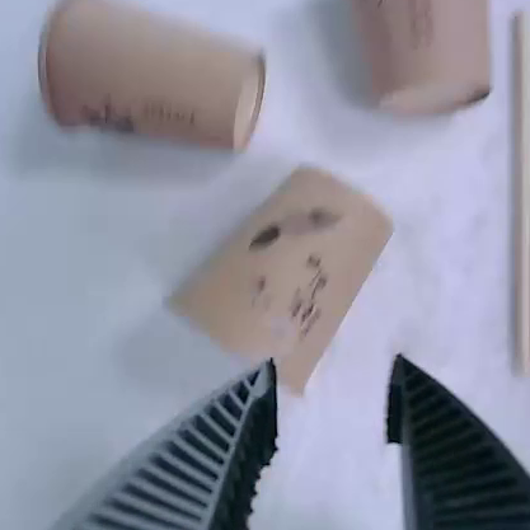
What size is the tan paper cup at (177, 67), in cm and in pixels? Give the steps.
Actual size ≈ 10.3 cm
Edges: (39, 48), (263, 80)
Apparent size = √((263 - 39)² + (80 - 48)²) = 226 px
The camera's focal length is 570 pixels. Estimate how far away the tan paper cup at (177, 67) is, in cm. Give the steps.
Distance = focal length · actual size / apparent size = 570 · 10.3 / 226 = 26.0 cm
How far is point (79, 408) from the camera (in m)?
0.29
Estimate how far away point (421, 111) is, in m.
0.28
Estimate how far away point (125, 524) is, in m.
0.08
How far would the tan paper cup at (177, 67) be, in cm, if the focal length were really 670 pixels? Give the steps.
Distance = focal length · actual size / apparent size = 670 · 10.3 / 226 = 30.5 cm
